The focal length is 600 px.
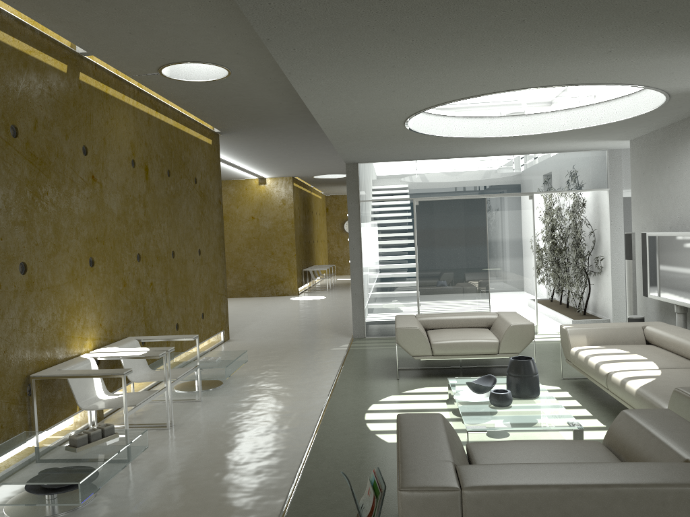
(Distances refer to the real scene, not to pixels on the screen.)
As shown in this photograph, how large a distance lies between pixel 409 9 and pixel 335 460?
2973mm

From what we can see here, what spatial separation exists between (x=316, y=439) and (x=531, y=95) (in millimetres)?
4131

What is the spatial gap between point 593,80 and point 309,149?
7525mm

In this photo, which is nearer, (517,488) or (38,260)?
(517,488)

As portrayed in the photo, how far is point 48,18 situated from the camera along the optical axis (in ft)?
14.6

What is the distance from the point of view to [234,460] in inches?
169

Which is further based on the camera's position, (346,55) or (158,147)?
(158,147)

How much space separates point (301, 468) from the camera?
161 inches

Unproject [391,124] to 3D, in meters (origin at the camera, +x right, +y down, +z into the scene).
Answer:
(0.48, -1.37, 6.12)

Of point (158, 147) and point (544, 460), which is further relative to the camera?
point (158, 147)

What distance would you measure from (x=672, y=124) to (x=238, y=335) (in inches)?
275

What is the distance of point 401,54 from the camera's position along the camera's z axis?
12.2 ft

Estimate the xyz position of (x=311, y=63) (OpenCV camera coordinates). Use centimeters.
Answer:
(-21, -126, 385)

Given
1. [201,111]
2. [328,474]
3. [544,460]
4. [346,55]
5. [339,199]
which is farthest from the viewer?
[339,199]

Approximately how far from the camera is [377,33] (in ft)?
10.9

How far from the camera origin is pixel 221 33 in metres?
4.93

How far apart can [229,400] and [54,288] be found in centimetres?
202

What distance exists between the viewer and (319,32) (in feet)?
10.7

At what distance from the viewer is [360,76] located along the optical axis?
13.8 ft

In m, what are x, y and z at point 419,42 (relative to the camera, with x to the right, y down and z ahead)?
(0.44, -1.27, 3.51)

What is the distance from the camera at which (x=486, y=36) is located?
3455mm

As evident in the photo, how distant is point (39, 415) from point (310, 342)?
4.84 meters

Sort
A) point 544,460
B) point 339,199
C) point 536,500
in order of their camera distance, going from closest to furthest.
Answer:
point 536,500
point 544,460
point 339,199
